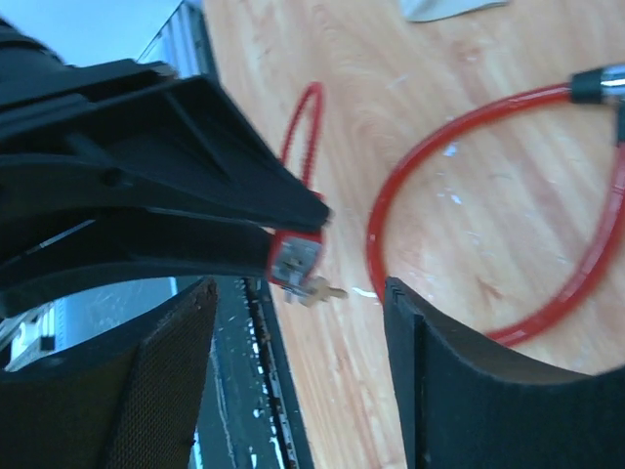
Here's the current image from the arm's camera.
which of the spot at (145, 228) and the spot at (372, 64) does the camera see from farther away
[1] the spot at (145, 228) [2] the spot at (372, 64)
2

Does the camera see the spot at (153, 174) from a shorter distance than the spot at (495, 239)?
[1] No [2] Yes
2

depth of the spot at (141, 254)
[1] 0.18 m [2] 0.35 m
1

Depth estimate for the spot at (595, 262), please.
[1] 0.13 m [2] 0.26 m
2

Q: distance between the spot at (495, 239) and the spot at (492, 125)?
[1] 0.28 m [2] 0.09 m [3] 0.16 m [4] 0.05 m
2

Tell me how far into the scene the spot at (492, 125) sits, measured from the camera.
[1] 0.20 m [2] 0.53 m [3] 0.32 m [4] 0.12 m
3

How much is the distance from the spot at (372, 64) to the spot at (153, 174)?
[1] 0.32 m [2] 0.17 m [3] 0.09 m [4] 0.61 m
1

